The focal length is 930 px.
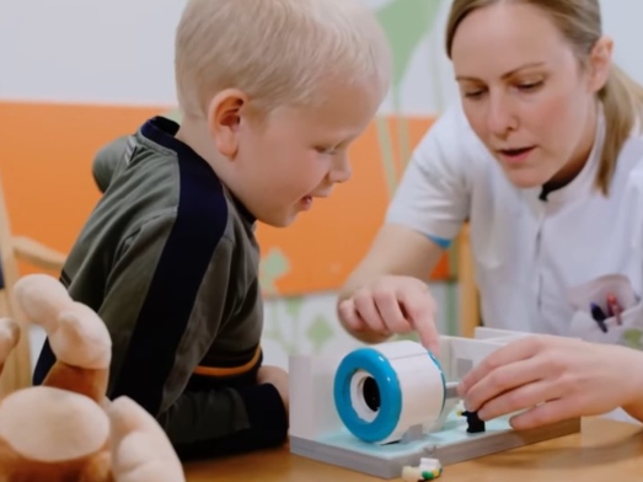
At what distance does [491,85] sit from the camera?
117 centimetres

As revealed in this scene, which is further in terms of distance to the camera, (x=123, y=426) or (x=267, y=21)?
(x=267, y=21)

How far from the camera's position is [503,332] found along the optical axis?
89 cm

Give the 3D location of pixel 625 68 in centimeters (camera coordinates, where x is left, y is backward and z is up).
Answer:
(-87, -262, 49)

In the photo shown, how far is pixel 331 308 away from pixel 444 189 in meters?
0.68

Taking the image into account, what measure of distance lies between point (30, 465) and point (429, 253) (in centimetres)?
102

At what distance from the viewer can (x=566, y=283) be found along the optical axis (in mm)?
1316

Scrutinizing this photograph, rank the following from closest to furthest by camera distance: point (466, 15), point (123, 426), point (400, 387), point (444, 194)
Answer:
1. point (123, 426)
2. point (400, 387)
3. point (466, 15)
4. point (444, 194)

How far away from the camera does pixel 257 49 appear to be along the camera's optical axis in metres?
0.70

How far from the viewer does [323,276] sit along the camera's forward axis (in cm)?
200

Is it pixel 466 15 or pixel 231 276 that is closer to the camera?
pixel 231 276

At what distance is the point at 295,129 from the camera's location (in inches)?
28.5

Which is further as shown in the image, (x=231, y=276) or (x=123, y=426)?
(x=231, y=276)

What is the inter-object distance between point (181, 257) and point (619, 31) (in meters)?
2.25

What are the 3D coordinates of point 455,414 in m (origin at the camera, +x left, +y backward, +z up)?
(-0.12, -0.82, -0.15)

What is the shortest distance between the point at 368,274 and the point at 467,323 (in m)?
1.00

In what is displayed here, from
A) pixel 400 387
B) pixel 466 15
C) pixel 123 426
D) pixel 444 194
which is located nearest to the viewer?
pixel 123 426

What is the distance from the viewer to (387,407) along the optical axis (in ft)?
2.24

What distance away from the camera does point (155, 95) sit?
5.69 ft

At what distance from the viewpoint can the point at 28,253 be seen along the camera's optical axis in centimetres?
134

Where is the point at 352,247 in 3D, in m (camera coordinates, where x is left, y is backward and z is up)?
(-0.07, -2.05, -0.01)

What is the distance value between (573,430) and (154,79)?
116 centimetres

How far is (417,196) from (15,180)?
2.22ft
